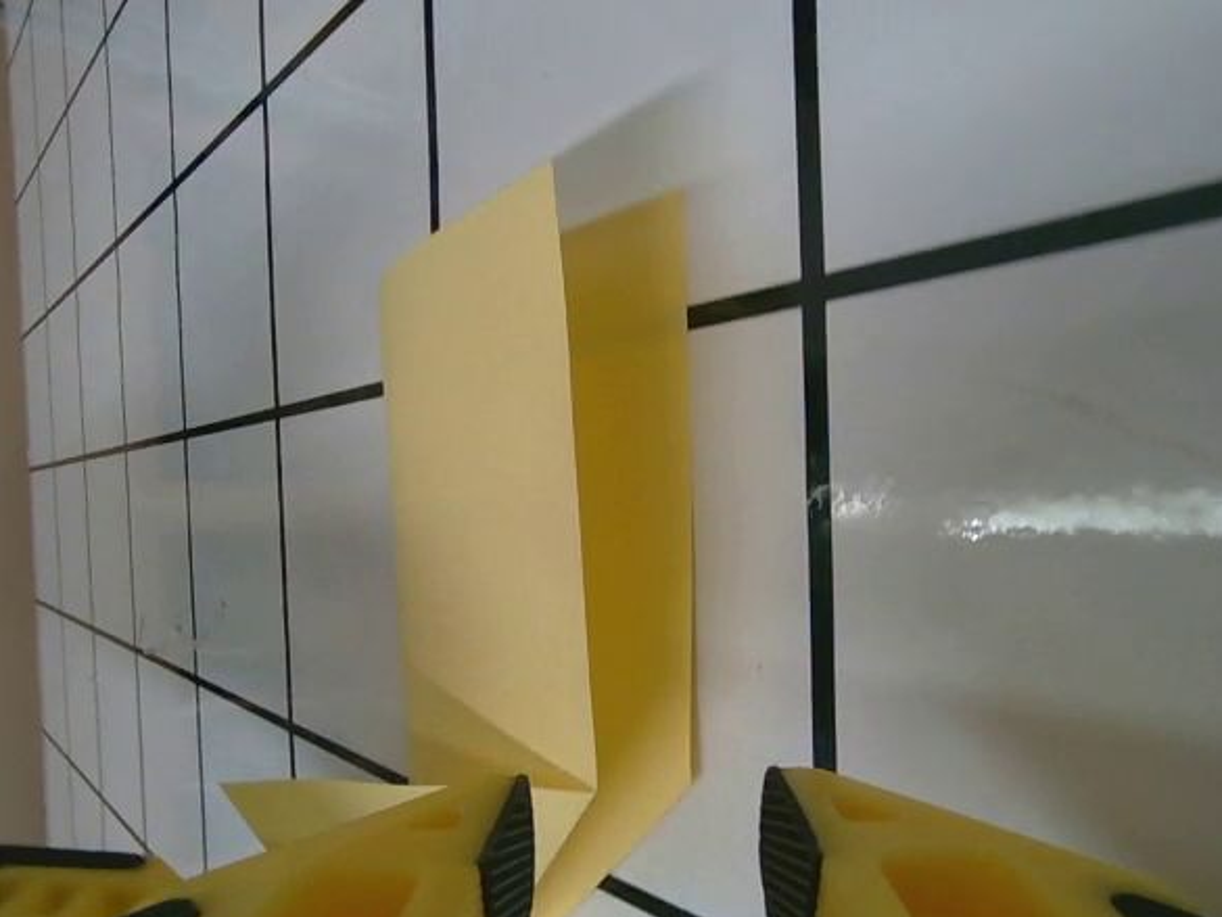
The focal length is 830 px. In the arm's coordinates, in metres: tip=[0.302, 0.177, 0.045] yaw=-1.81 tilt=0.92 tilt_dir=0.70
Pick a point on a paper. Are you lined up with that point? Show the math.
Paper: at (596, 510)
Where the gripper would land if lowered straight down: (825, 753)
Gap right in the image ~ -0.046 m
Gap up in the image ~ 0.036 m
Image right, in the arm's axes = (cos(yaw), sin(yaw)) = (cos(-1.81), sin(-1.81)) = (-0.237, -0.972)
Image up, in the arm's axes = (-sin(yaw), cos(yaw)) = (0.972, -0.237)
Move = gap right * image right + gap up * image up = -0.046 * (-0.237, -0.972) + 0.036 * (0.972, -0.237) = (0.046, 0.036) m
New position = tip + move = (0.302, 0.177) + (0.046, 0.036) = (0.348, 0.213) m
Length of the move = sqrt(0.046**2 + 0.036**2) = 0.058 m
Lined up (within 0.02 m)? 0.058 >= 0.02, so no
